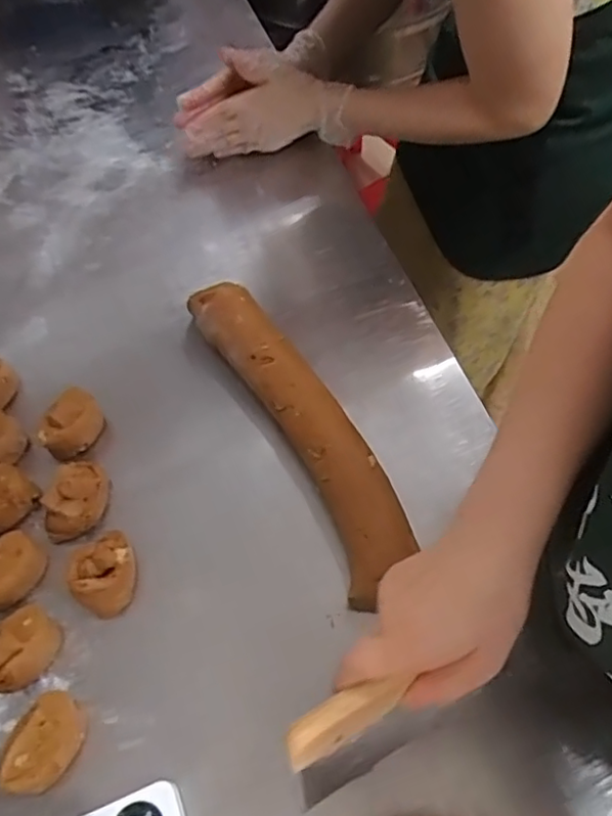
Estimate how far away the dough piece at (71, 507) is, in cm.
53.1
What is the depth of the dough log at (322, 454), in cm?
57.1
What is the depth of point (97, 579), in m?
0.485
